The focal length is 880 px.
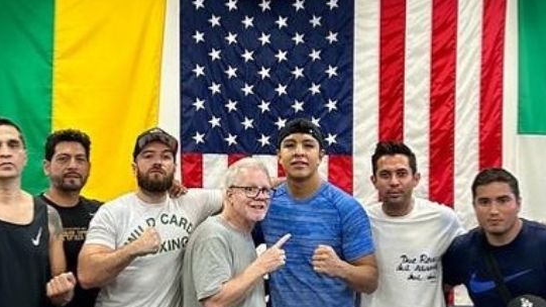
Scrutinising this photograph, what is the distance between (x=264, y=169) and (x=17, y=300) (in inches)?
35.8

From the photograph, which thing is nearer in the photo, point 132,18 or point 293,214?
point 293,214

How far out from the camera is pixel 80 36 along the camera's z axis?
457 centimetres

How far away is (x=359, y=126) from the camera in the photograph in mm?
4531

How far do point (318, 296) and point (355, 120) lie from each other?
1.65 m

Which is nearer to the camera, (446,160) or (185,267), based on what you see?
(185,267)

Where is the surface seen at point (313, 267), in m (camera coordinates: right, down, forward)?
(0.14, 0.39, 3.03)

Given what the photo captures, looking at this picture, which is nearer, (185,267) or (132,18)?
(185,267)

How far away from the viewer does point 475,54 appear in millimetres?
4538

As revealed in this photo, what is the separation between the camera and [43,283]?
9.28ft

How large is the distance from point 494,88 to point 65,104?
2.19m

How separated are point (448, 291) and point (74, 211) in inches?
57.5

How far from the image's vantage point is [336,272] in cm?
296

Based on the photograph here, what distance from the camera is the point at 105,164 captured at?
4490 mm

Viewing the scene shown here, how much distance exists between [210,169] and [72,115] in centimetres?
76

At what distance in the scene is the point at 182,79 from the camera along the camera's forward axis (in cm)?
454

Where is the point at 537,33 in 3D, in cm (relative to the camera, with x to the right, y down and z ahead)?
(134, -60, 453)

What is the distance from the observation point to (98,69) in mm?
4549

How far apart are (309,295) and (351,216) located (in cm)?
31

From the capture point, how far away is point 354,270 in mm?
2994

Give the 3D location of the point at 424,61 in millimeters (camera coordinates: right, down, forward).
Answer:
(773, -471, 4551)
